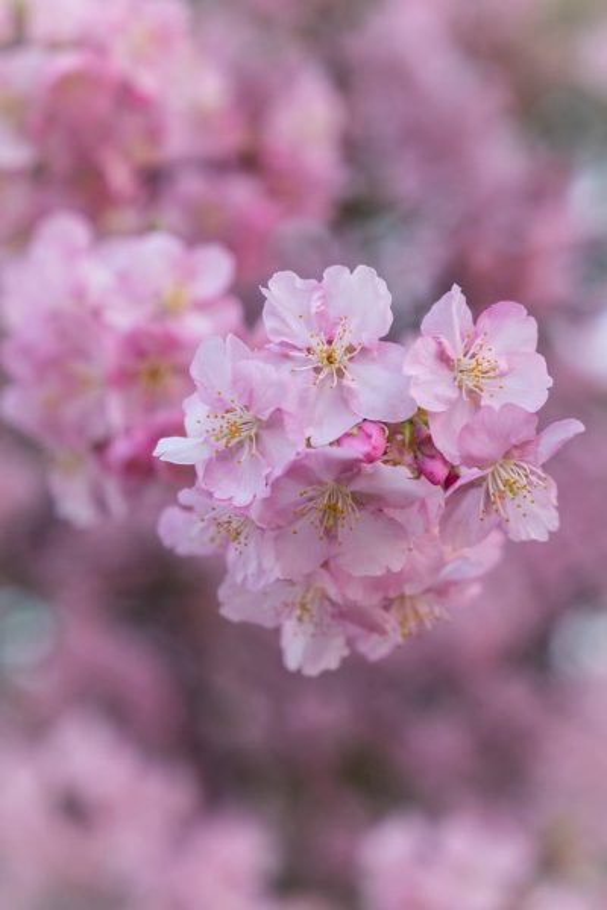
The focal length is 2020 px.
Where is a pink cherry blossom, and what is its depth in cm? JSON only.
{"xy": [339, 348], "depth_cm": 42.5}
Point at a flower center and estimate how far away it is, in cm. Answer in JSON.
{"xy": [512, 486], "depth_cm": 42.6}
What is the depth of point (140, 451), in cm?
50.9
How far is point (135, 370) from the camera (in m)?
0.538
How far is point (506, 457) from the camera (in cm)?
42.3
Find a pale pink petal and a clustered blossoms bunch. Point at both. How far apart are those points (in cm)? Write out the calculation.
Pale pink petal: at (380, 385), depth ≈ 41.8 cm
Clustered blossoms bunch: at (363, 463), depth ≈ 40.9 cm
Gap across the image ≈ 1.6 cm
Depth gap = 41.8 - 40.9 = 0.9 cm
Straight-line distance = √(gap across the image² + depth gap²) = √(1.6² + 0.9²) = 1.8 cm
